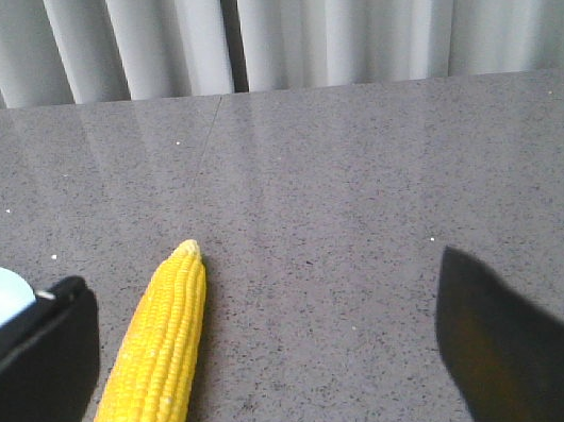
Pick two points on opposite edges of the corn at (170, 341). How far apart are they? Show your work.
Physical size ~ 4.7 cm
Edges: (126, 333), (197, 347)
Apparent size = sqrt((197 - 126)**2 + (347 - 333)**2) = 72 px
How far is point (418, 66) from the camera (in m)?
0.722
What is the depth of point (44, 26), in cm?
75.7
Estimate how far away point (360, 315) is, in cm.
38.5
